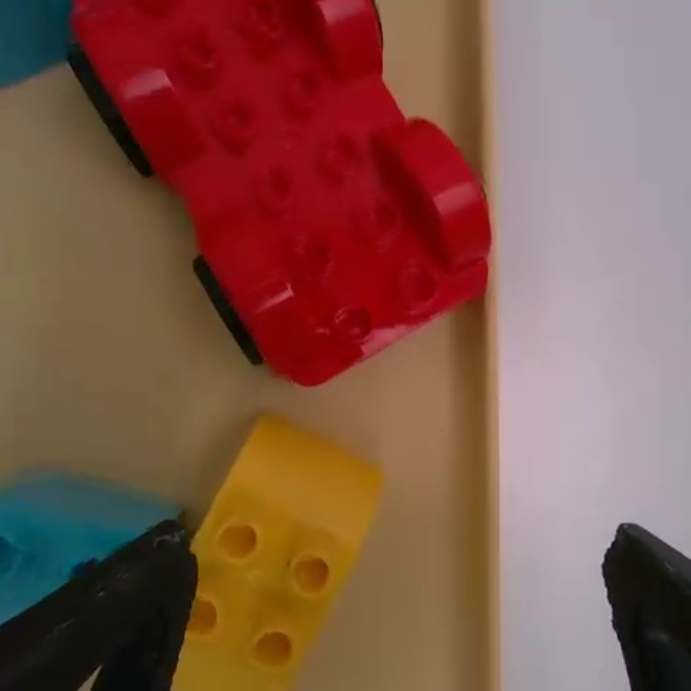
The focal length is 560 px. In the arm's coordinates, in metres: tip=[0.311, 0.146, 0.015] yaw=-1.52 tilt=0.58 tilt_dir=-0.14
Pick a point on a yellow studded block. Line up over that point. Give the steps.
Yellow studded block: at (275, 562)
Where the gripper would land: (381, 522)
Gap right in the image ≈ -0.022 m
Gap up in the image ≈ -0.006 m
Image right, in the arm's axes = (cos(yaw), sin(yaw)) = (cos(-1.52), sin(-1.52)) = (0.051, -0.999)
Image up, in the arm's axes = (-sin(yaw), cos(yaw)) = (0.999, 0.051)
Move = gap right × image right + gap up × image up = -0.022 × (0.051, -0.999) + (-0.006) × (0.999, 0.051) = (-0.007, 0.022) m
New position = tip + move = (0.311, 0.146) + (-0.007, 0.022) = (0.304, 0.168) m
Length of the move = √((-0.007)² + 0.022²) = 0.023 m
Lined up already (within 0.02 m)? 0.023 ≥ 0.02, so no
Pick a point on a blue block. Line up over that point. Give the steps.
Blue block: at (45, 544)
Where the gripper would land: (381, 522)
Gap right in the image ≈ -0.065 m
Gap up in the image ≈ -0.001 m
Image right, in the arm's axes = (cos(yaw), sin(yaw)) = (cos(-1.52), sin(-1.52)) = (0.051, -0.999)
Image up, in the arm's axes = (-sin(yaw), cos(yaw)) = (0.999, 0.051)
Move = gap right × image right + gap up × image up = -0.065 × (0.051, -0.999) + (-0.001) × (0.999, 0.051) = (-0.004, 0.065) m
New position = tip + move = (0.311, 0.146) + (-0.004, 0.065) = (0.307, 0.211) m
Length of the move = √((-0.004)² + 0.065²) = 0.065 m
Lined up already (within 0.02 m)? 0.065 ≥ 0.02, so no
